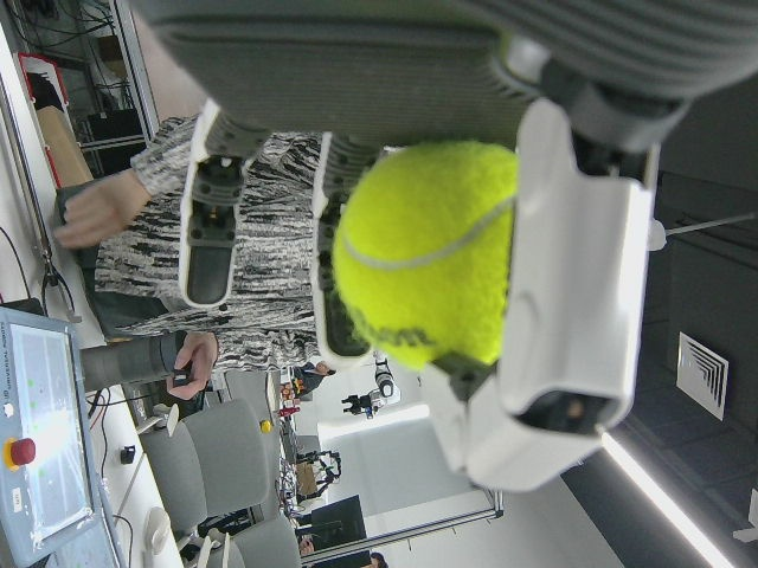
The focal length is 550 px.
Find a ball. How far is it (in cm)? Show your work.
Pixel: (429, 252)
Opposite edges: (412, 368), (432, 143)
Apparent size = √((432 - 412)² + (368 - 143)²) = 226 px
Physical size ≈ 4.6 cm
Depth = focal length · physical size / apparent size = 550 · 4.6 / 226 = 11.2 cm
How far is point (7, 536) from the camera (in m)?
0.571
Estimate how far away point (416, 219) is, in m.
0.104
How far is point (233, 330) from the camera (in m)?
1.136
